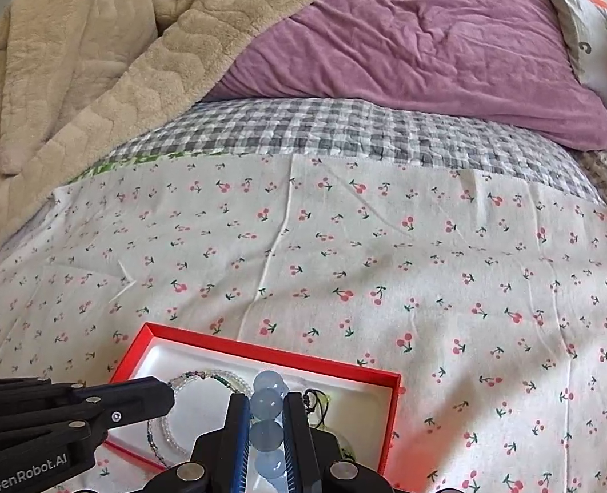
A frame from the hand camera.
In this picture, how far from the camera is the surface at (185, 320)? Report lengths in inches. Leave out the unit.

11.7

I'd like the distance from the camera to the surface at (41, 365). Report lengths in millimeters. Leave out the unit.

261

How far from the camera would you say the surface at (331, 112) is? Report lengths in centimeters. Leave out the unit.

50.3

